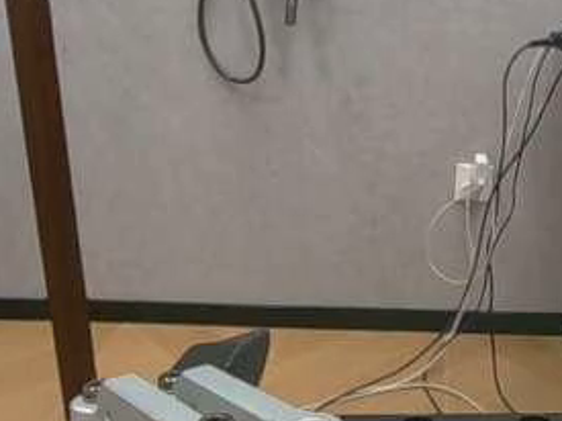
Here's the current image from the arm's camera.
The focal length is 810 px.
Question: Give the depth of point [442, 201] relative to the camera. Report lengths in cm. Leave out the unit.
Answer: 183.9

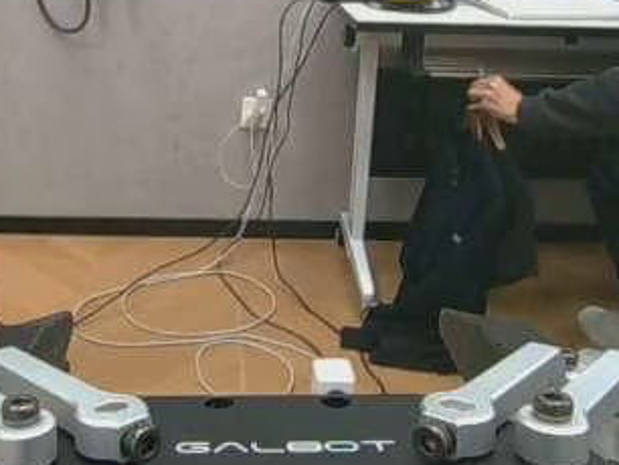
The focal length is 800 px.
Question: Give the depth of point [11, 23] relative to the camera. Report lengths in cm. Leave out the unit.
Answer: 207.0

